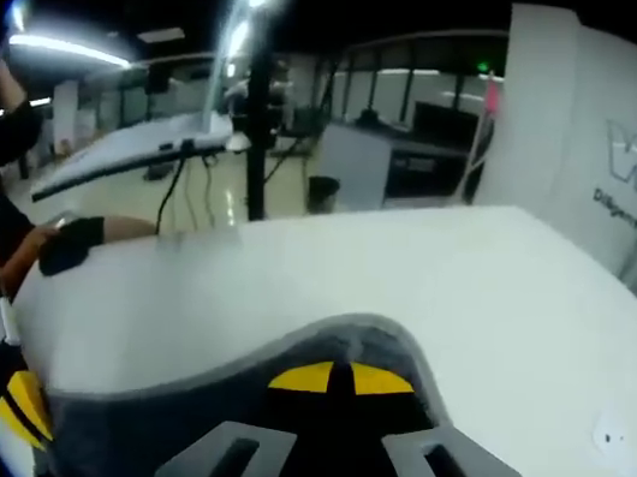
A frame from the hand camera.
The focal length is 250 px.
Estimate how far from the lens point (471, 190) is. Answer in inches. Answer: 83.5
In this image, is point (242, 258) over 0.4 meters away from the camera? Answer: No.
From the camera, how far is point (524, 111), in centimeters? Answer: 144.1
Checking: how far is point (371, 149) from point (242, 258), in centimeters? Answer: 182.4
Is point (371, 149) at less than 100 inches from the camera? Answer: Yes.
